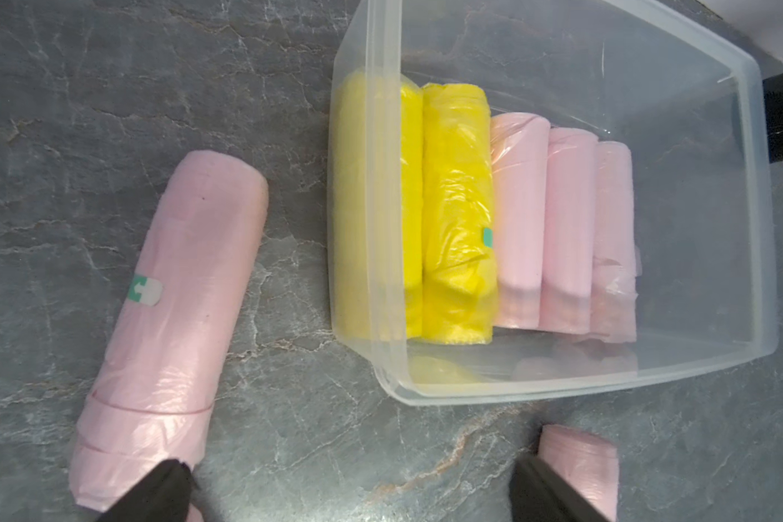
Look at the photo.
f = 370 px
> From the tips of the fingers, how far is it to the pink roll located at (x=518, y=129)? In cm, please. No need to be exact. Don't use digits.
twenty-two centimetres
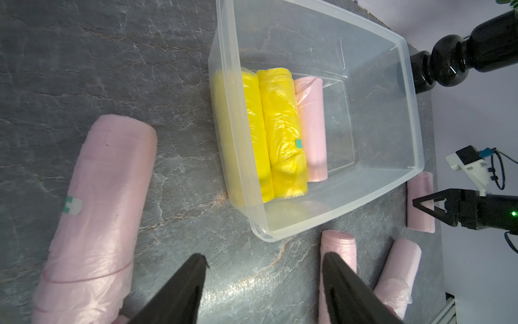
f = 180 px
> From the tips of the fingers, how far is it to the pink roll located at (x=81, y=292)? In cm, please. No need to be exact. Don't use digits.
twelve centimetres
